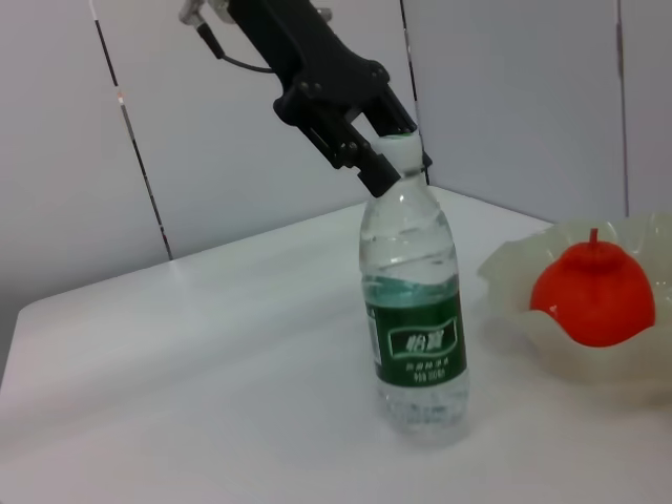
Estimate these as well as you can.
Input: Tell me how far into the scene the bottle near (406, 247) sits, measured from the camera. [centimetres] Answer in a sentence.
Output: In this image, the depth of the bottle near (406, 247) is roughly 38.0 centimetres.
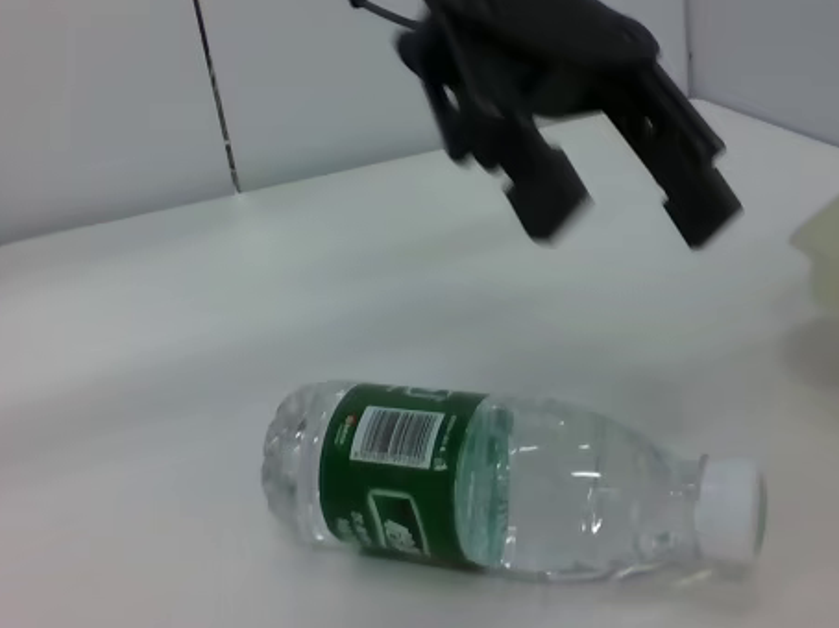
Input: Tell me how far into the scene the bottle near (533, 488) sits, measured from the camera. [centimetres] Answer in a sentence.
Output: In this image, the depth of the bottle near (533, 488) is roughly 38.6 centimetres.
